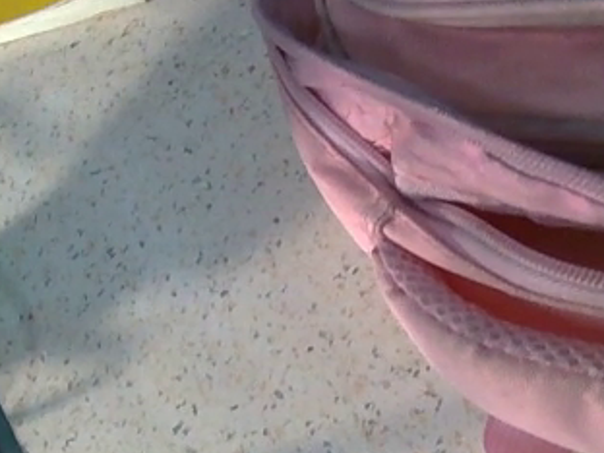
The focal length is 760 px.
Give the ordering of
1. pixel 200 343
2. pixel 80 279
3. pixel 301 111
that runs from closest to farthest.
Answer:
pixel 301 111, pixel 200 343, pixel 80 279

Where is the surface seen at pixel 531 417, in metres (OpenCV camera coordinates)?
(0.053, 0.044, 0.173)

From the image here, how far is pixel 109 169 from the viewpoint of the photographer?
35.5 cm

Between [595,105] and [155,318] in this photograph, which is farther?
[155,318]

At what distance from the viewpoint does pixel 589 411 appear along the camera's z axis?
0.525 ft

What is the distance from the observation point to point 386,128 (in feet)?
0.673

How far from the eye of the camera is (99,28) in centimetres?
38.8

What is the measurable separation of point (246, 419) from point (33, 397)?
11.6cm

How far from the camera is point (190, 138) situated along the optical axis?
13.06 inches

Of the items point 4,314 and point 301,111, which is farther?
point 4,314

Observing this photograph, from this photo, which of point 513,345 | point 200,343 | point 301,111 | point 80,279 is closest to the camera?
point 513,345

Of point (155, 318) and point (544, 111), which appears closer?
point (544, 111)

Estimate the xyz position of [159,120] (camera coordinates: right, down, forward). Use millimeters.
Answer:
(-63, -47, 345)

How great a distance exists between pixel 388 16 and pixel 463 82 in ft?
0.089

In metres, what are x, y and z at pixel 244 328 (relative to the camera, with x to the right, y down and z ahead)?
(-0.021, 0.038, 0.290)

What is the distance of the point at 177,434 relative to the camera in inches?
11.59

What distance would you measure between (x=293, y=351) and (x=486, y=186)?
0.131 m

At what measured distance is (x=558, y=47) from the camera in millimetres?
182

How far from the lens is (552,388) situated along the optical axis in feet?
0.535

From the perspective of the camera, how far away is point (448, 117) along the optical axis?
0.531 ft

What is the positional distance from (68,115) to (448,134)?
0.263m

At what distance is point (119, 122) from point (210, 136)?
5.8 cm

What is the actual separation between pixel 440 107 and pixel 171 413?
0.183 meters
